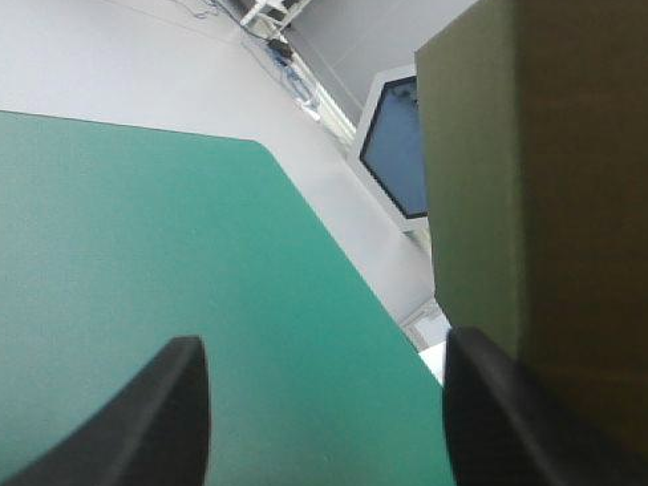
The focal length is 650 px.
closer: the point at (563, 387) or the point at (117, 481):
point at (117, 481)
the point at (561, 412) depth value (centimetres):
8.8
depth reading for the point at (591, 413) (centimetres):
10.1
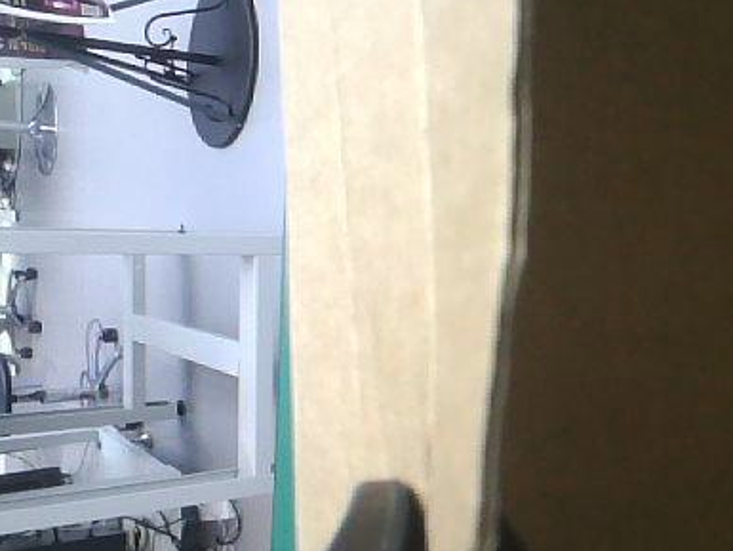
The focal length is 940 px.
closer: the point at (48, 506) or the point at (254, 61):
point at (48, 506)
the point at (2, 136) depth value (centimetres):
437.7
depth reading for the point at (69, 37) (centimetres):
257.6
